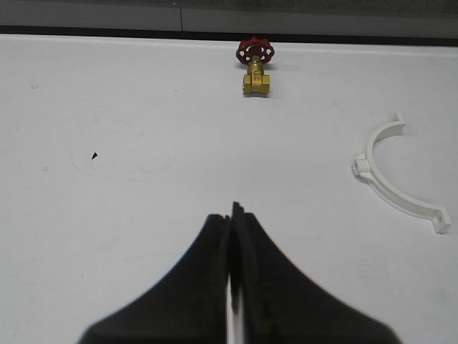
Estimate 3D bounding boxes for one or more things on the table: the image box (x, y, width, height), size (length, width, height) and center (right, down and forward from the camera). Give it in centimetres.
white curved plastic part: [352, 115, 99, 118]; [14.0, 7.5, 2.0]; [17.5, 0.0, 39.1] cm

